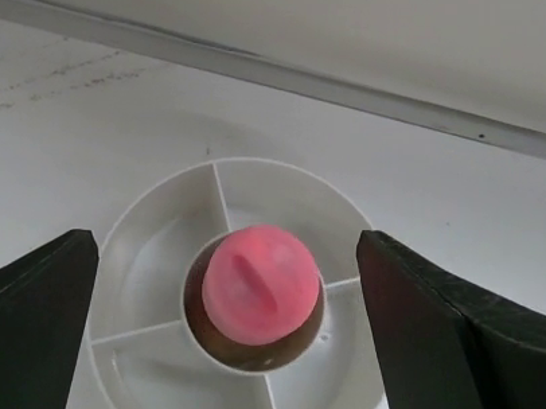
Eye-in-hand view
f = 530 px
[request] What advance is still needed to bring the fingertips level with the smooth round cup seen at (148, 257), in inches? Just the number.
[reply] 3.8
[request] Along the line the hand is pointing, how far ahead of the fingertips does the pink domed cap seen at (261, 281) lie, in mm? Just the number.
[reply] 12
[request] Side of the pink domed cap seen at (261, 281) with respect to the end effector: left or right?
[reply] right
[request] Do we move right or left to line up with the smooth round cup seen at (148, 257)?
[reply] left
